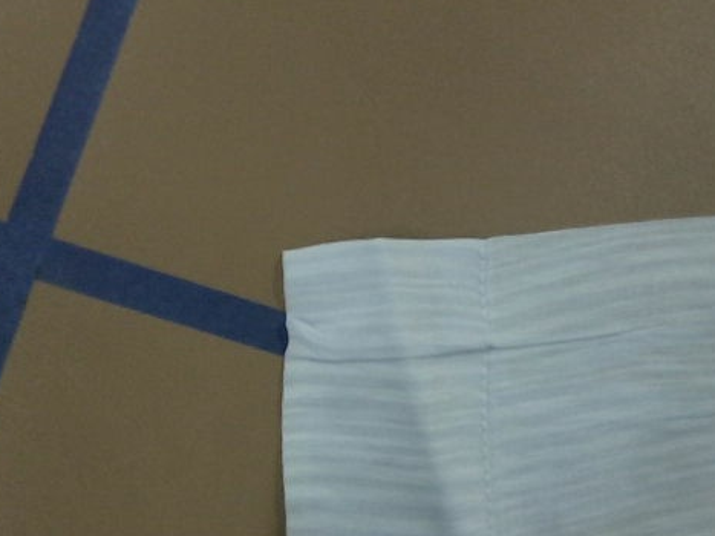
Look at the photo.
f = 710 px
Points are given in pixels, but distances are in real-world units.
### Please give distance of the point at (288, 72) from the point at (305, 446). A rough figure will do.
Approximately 87 mm.

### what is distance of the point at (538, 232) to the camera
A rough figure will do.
174 mm, roughly.

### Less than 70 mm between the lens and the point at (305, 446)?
nope

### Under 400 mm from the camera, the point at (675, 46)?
yep

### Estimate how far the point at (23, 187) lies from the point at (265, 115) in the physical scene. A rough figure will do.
roughly 56 mm

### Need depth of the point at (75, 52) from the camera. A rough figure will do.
Maybe 162 mm.

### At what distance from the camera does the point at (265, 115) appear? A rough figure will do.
It's roughly 167 mm from the lens.

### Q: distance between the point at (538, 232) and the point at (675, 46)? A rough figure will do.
roughly 64 mm

